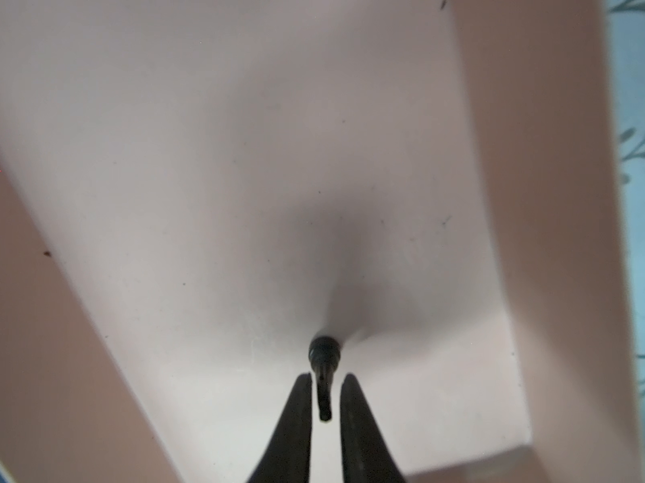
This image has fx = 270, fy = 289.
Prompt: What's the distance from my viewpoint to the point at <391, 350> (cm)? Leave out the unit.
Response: 11.3

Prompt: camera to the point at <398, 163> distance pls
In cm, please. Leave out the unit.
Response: 9.4

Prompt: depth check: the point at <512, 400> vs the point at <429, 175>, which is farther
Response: point at <512, 400>

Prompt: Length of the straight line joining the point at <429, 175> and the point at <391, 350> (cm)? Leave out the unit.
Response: 6.7

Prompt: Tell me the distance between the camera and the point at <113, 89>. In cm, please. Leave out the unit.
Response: 9.4

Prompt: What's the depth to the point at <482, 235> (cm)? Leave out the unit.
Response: 9.8

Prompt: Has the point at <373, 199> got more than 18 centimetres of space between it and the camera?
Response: No

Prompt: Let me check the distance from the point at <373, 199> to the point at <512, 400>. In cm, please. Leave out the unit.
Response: 10.2

